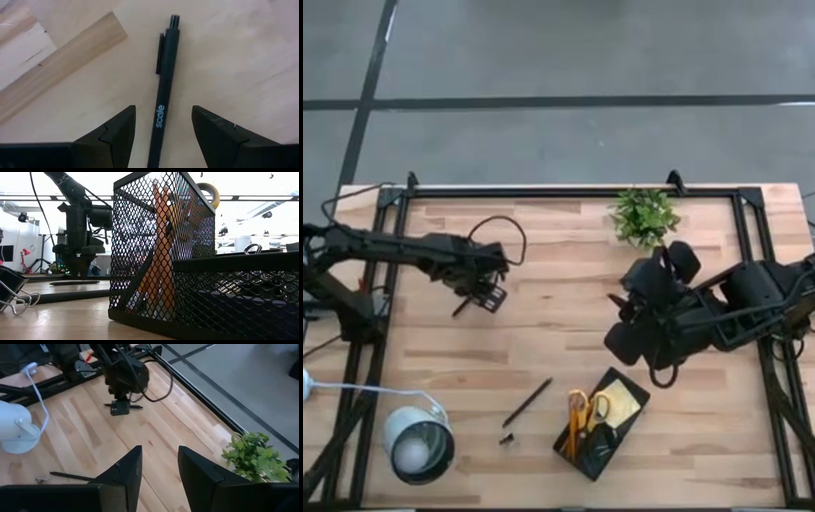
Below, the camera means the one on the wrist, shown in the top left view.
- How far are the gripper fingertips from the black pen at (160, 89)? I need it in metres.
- 0.017 meters
